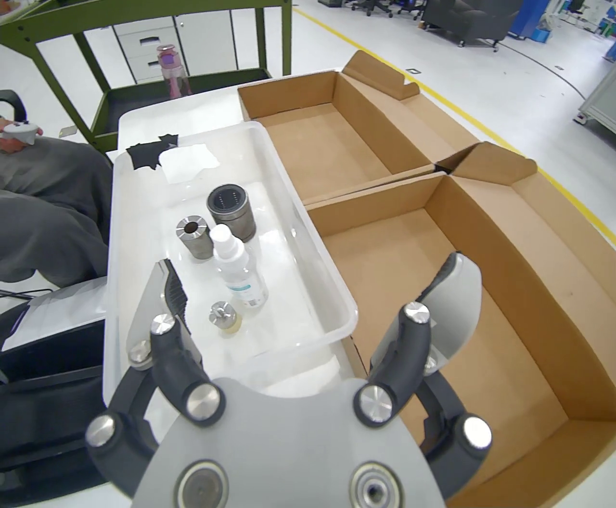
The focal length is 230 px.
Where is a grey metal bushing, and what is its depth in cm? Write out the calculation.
Pixel: (193, 238)
Endpoints: (185, 247), (209, 228)
Span in pixels = √((209 - 185)² + (247 - 228)²) = 31 px
True span ≈ 3.7 cm
Distance = focal length × true span / span in pixels = 230 × 3.7 / 31 = 27.5 cm
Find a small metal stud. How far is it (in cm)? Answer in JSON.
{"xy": [222, 314], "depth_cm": 23.8}
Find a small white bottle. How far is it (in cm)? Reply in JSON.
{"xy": [238, 272], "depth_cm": 21.4}
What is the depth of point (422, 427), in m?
0.22
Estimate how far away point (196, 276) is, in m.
0.31
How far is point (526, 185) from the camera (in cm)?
39.1
